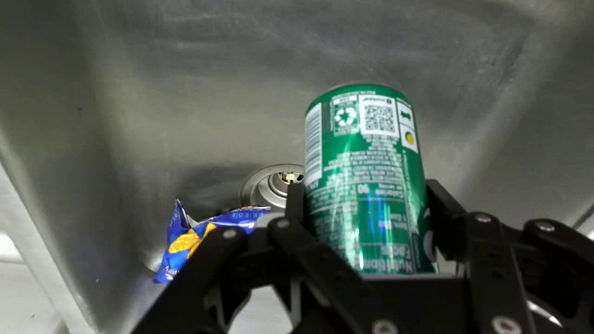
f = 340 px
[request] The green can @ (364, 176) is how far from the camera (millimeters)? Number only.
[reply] 138
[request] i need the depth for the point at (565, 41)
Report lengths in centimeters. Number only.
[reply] 23.1
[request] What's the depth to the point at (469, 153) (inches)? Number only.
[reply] 12.2
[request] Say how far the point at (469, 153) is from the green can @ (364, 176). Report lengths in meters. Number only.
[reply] 0.216
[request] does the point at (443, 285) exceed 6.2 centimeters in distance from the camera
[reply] yes
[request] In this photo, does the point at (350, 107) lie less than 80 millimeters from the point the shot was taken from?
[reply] no
